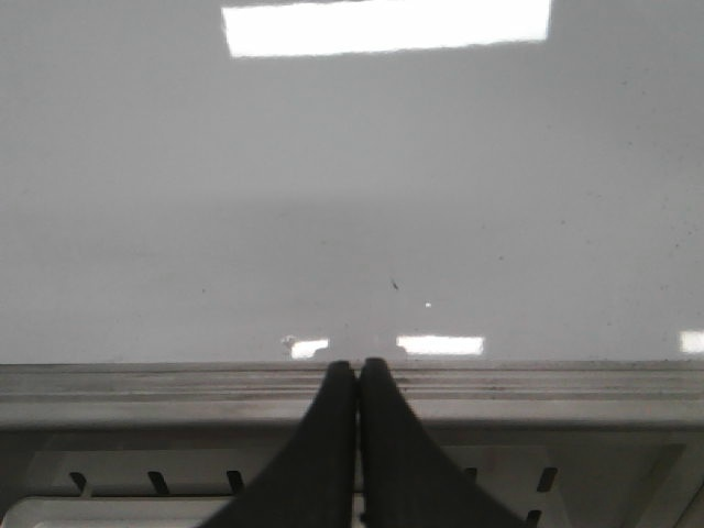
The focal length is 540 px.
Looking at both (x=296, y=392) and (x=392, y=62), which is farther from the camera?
(x=392, y=62)

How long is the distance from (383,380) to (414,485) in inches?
1.29

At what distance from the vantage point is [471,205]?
189mm

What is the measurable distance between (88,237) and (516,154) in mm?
151

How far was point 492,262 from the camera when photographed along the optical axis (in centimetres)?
18.8

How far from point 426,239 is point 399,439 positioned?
0.114 meters

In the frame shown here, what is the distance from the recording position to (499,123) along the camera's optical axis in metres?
0.192

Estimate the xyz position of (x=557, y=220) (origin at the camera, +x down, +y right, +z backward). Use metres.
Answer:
(-0.011, 0.070, -0.189)

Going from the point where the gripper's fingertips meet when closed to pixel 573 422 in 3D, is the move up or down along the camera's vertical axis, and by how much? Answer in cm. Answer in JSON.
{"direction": "down", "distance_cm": 2.1}

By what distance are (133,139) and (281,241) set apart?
2.48 inches

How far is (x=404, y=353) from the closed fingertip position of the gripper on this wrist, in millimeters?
66

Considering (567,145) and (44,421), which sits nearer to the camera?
(44,421)

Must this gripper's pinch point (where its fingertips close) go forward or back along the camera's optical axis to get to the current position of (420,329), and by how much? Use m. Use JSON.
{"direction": "forward", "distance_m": 0.065}

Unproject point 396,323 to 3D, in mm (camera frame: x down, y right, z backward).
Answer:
(24, 14, -183)

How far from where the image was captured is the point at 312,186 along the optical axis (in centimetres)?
18.9

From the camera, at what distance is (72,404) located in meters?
0.171

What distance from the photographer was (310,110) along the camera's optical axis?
0.192 meters

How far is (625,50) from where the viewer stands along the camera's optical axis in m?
0.195

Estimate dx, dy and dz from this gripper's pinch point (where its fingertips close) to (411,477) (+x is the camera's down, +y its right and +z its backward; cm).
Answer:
(-0.2, 0.7, 4.6)

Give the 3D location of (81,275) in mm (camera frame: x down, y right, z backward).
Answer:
(8, -94, -185)

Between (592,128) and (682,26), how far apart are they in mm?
50

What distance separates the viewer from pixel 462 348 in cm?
18.2

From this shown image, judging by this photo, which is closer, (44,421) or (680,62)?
(44,421)

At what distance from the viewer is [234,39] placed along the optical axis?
194 millimetres
